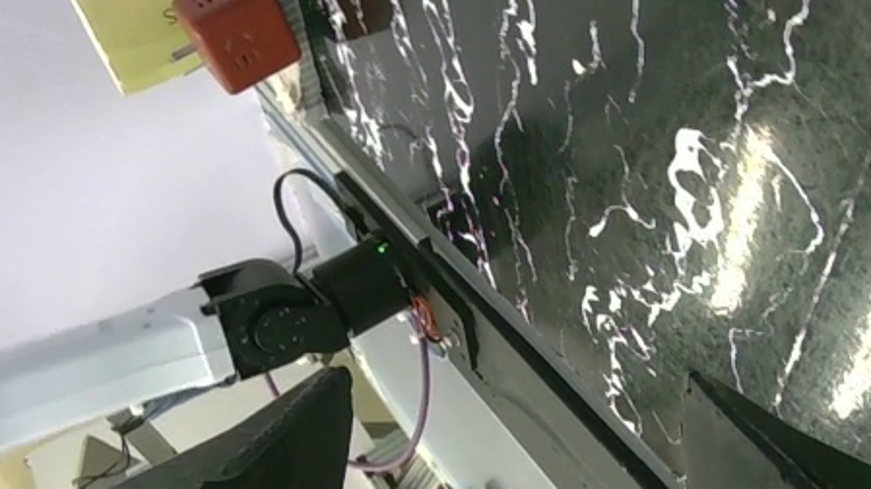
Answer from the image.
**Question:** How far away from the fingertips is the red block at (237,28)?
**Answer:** 42.6 centimeters.

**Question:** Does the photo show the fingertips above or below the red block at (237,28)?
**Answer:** Below.

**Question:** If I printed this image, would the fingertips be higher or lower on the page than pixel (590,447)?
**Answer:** Higher.

